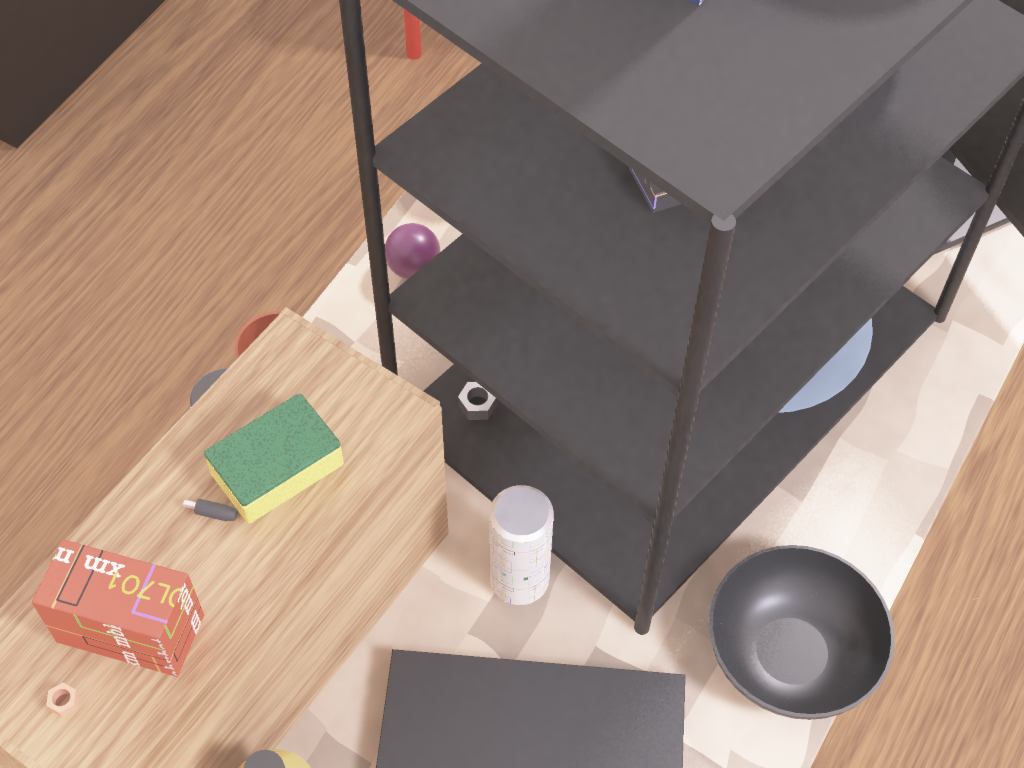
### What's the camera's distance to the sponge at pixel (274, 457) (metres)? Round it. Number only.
1.2

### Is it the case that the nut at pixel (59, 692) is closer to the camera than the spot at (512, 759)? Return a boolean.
true

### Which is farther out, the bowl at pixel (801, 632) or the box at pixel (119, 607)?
bowl

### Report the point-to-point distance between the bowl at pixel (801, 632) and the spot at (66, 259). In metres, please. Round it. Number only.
1.6

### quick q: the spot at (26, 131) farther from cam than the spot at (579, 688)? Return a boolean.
true

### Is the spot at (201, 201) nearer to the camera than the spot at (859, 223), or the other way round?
spot at (859, 223)

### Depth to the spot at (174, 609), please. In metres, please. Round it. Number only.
1.1

